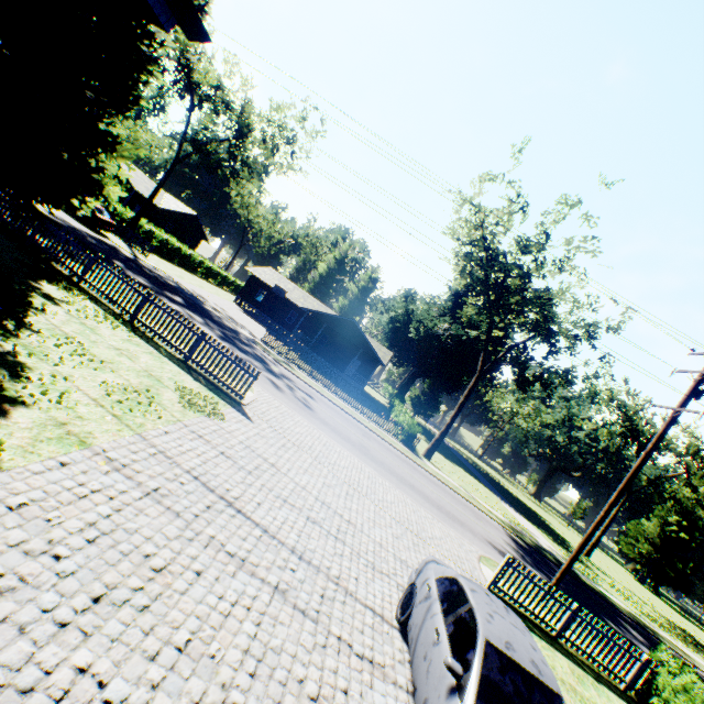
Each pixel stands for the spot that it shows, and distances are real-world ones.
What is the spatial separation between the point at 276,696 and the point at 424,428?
58371 millimetres

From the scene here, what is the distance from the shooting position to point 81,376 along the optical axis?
741cm

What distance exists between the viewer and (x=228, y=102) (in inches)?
1235

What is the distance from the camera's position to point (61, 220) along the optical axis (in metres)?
21.1

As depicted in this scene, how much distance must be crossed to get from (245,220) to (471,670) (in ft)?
281

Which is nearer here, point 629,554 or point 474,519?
point 474,519

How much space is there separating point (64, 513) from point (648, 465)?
306 feet

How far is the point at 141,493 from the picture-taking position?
552 cm

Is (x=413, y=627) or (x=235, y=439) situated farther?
(x=235, y=439)

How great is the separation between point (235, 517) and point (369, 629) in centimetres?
300

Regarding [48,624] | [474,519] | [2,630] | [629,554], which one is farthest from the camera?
[629,554]

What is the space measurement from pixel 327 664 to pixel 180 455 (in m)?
4.44

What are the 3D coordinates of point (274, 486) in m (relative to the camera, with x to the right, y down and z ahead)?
(-1.86, 3.23, 8.43)

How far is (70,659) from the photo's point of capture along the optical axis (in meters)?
3.17

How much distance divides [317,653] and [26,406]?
19.1 feet

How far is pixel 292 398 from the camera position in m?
17.7

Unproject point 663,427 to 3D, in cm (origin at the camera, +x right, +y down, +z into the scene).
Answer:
(1178, 285, 1330)

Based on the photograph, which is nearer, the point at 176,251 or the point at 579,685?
the point at 579,685

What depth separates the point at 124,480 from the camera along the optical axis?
5.54 meters

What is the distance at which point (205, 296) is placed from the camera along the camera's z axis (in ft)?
106

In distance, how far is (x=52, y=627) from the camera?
3.29 metres

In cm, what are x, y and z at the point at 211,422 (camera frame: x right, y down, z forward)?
(-374, 189, 938)

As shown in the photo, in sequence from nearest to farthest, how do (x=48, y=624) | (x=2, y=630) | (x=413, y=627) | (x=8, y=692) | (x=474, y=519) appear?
(x=8, y=692), (x=2, y=630), (x=48, y=624), (x=413, y=627), (x=474, y=519)
